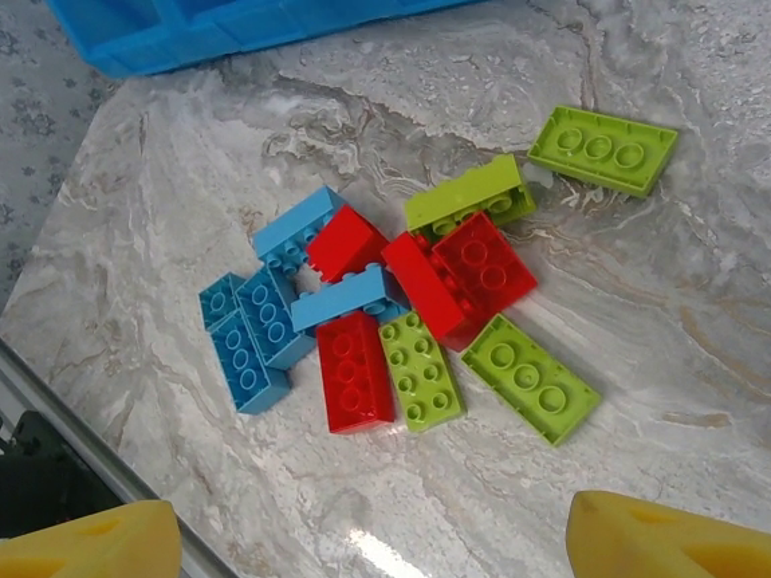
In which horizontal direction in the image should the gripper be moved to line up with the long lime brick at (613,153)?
Right
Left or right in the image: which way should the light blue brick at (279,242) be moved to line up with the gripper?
Right
